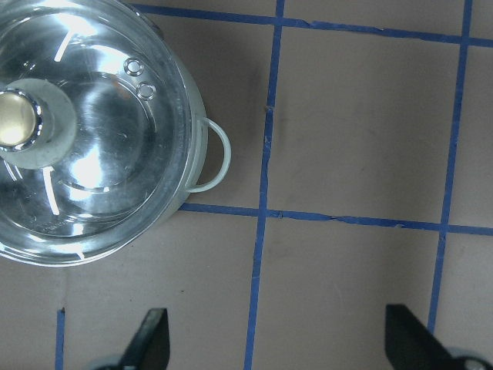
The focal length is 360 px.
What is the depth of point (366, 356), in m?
0.472
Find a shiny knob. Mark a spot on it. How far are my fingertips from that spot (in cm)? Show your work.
Where the fingertips would meet: at (275, 316), depth ~ 16.0 cm
Shiny knob: at (18, 112), depth ~ 25.0 cm
Ahead = object depth - fingertip depth = 25.0 - 16.0 = 9.0 cm
Right of the fingertips ~ -17.5 cm
Down from the fingertips ~ -11.0 cm
Total distance = sqrt(ahead**2 + right**2 + down**2) = sqrt(9.0**2 + (-17.5)**2 + (-11.0)**2) = 22.5 cm
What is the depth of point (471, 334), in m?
0.473
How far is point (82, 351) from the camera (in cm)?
46.1
